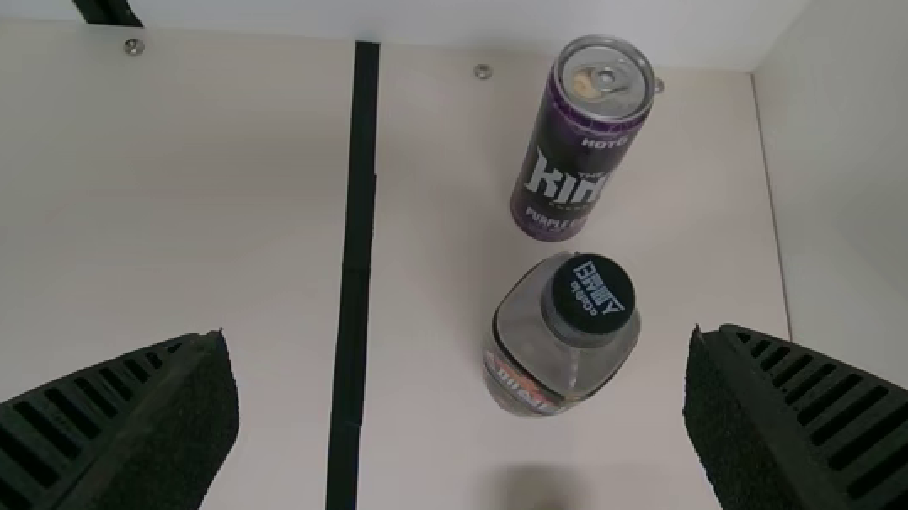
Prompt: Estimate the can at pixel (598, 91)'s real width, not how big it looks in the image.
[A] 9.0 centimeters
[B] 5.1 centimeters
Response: B

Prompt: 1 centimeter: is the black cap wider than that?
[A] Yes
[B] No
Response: A

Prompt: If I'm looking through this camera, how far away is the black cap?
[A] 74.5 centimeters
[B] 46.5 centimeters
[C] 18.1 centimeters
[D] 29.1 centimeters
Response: D

